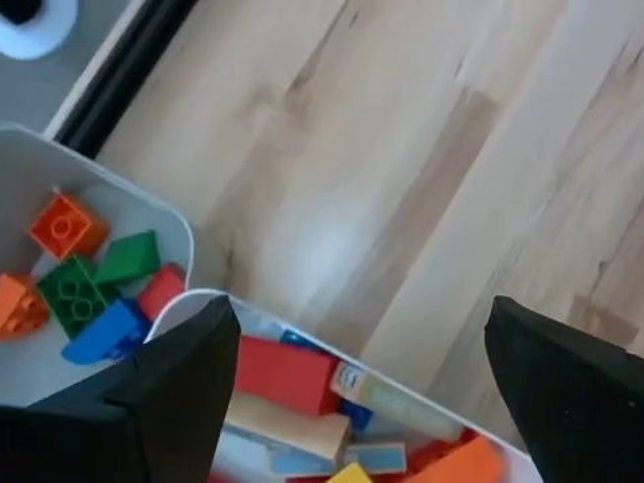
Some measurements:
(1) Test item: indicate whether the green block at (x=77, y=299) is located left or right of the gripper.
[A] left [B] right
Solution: A
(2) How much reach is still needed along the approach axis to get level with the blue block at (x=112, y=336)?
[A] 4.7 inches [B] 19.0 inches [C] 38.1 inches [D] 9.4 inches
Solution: A
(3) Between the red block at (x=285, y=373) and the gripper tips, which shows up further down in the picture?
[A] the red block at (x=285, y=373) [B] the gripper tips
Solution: A
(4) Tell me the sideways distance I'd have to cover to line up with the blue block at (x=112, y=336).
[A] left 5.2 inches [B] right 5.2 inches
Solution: A
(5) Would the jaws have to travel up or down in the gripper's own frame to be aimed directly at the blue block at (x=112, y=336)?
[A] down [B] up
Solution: A
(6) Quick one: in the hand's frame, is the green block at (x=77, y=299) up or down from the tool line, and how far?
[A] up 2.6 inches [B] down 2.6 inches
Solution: B
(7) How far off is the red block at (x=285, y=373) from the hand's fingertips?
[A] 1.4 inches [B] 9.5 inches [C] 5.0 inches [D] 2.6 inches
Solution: C
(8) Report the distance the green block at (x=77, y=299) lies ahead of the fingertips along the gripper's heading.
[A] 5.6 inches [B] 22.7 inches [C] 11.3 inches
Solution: A
